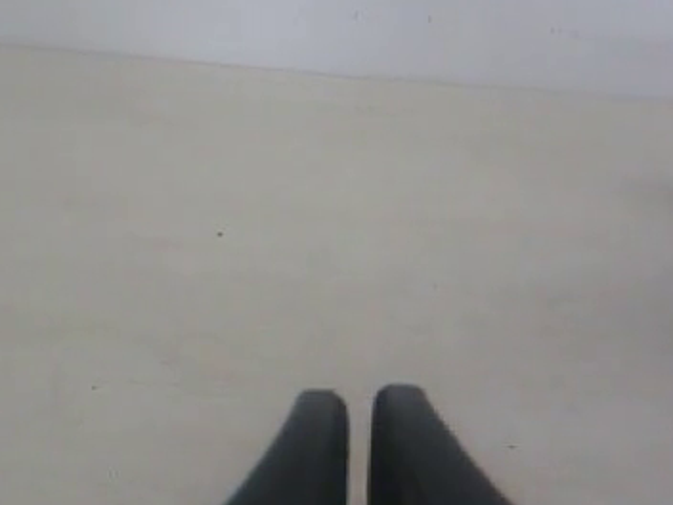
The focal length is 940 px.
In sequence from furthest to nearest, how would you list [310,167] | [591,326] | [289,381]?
[310,167] → [591,326] → [289,381]

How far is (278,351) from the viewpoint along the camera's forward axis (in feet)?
1.362

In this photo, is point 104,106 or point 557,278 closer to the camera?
point 557,278

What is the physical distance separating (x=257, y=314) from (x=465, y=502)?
1.155 ft

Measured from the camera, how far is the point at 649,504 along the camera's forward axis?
0.362m

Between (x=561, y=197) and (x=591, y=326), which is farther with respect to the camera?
(x=561, y=197)

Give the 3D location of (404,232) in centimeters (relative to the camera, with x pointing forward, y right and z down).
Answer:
(50.9, 3.7, -1.1)

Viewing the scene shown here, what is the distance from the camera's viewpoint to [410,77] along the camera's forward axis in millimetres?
682

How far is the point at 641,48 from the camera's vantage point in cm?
68.2

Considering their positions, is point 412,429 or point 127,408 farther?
point 127,408

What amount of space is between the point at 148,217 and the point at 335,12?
0.235 m

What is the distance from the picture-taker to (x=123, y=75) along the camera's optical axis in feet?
2.090

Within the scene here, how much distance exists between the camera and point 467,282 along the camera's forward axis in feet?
1.560

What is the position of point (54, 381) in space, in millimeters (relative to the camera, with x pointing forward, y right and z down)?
(385, -114, 52)

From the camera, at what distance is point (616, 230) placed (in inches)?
21.11

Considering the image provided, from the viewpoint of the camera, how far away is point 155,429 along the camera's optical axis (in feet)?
1.208

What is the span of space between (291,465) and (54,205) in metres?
0.429

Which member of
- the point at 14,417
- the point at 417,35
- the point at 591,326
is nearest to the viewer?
the point at 14,417

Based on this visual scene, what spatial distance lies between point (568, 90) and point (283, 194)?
0.278m

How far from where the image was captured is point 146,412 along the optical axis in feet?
1.233

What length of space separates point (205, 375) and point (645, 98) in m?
0.455

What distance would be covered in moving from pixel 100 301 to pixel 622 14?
0.432 meters

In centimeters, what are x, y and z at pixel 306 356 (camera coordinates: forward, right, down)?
(41.3, -1.3, 4.6)
